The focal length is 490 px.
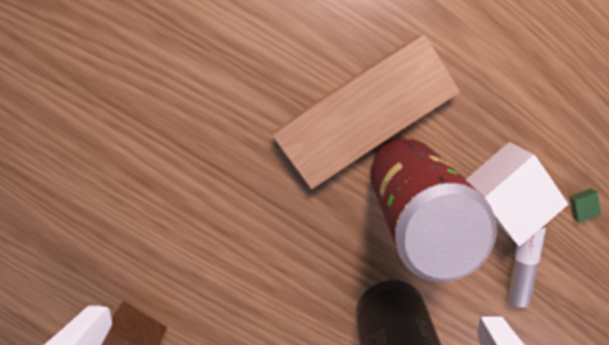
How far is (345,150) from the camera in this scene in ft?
1.095

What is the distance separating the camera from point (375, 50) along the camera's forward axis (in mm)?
341

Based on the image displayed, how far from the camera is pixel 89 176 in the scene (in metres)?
0.368

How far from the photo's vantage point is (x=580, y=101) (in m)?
0.343

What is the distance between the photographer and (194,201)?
0.371m

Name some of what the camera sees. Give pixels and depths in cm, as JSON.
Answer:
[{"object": "battery", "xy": [526, 270], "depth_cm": 35.7}, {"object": "block", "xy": [366, 110], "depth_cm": 32.7}, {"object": "can", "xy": [432, 212], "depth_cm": 22.9}]

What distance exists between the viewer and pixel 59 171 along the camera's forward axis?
0.368 m

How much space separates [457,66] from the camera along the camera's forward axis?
0.342m

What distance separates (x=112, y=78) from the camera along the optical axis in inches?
13.76
